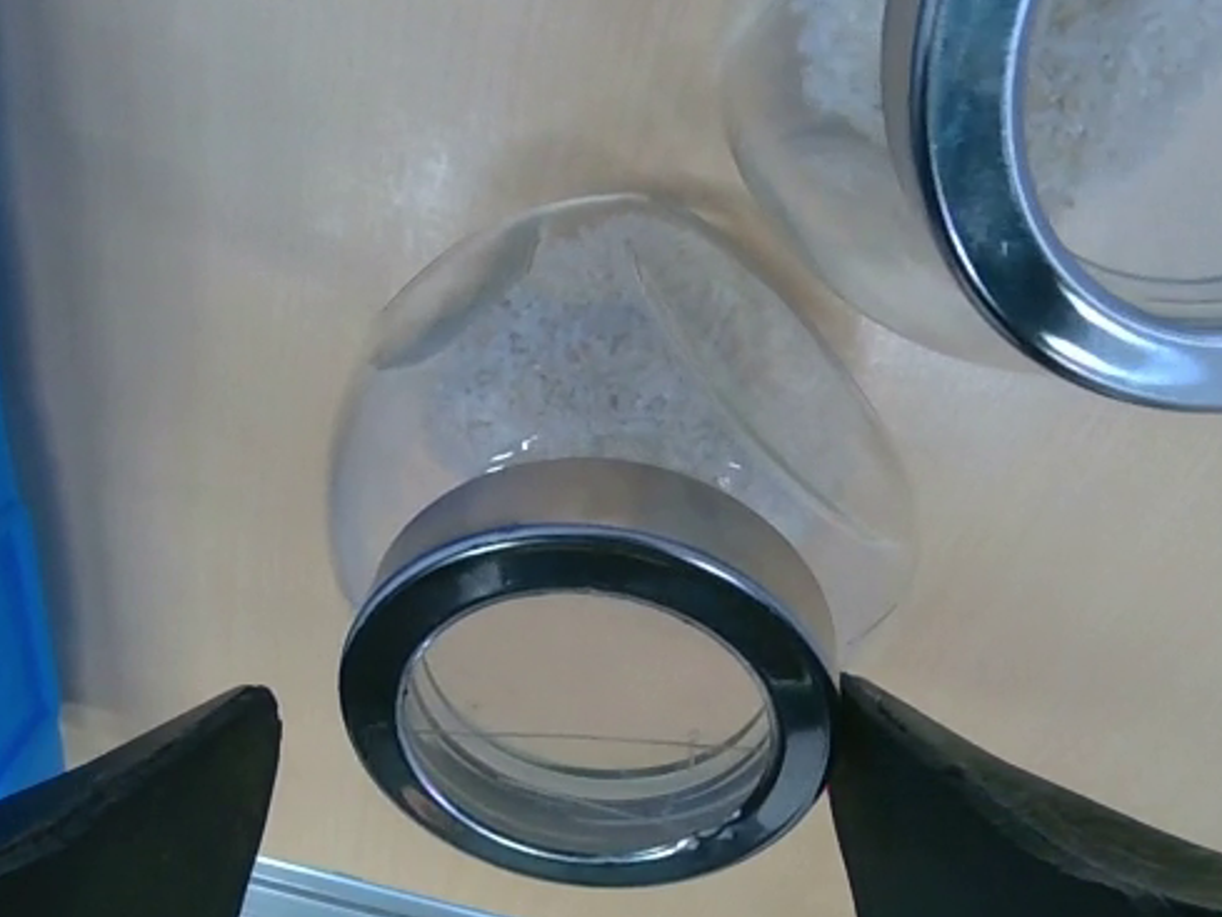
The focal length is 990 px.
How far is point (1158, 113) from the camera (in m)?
0.168
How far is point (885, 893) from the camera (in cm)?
11.5
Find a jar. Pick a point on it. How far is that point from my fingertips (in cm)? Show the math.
Where the fingertips would meet: pixel (547, 700), depth ≈ 14.9 cm
Jar: pixel (618, 503), depth ≈ 11.8 cm
Ahead = object depth - fingertip depth = 11.8 - 14.9 = -3.1 cm
Right of the fingertips ≈ 1.0 cm
Down from the fingertips ≈ -2.7 cm
Straight-line distance = √(ahead² + right² + down²) = √((-3.1)² + 1.0² + (-2.7)²) = 4.2 cm
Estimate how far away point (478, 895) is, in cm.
33.1
